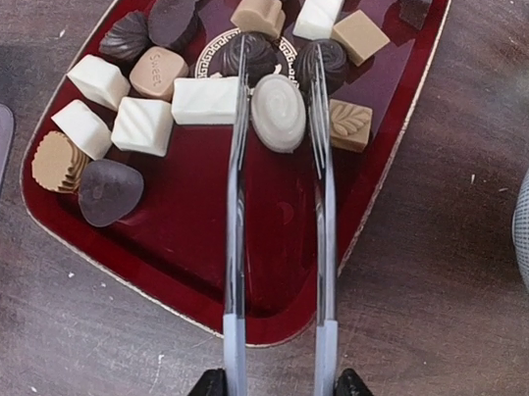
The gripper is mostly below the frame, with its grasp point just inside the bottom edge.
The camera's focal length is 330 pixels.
> How far ahead of the fingertips, along the approach axis, is the red tray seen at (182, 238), in inches?
Close to 3.0 inches.
> What is the distance that the fingertips are from the chocolate, in inches?
4.2 inches away.
> The red tray, relative to the gripper: left side or right side?
Left, that's it.
> wrist cam: the red tray above or below the jaws' center line, how far
(Unit: inches)
Move 0.3 inches up.
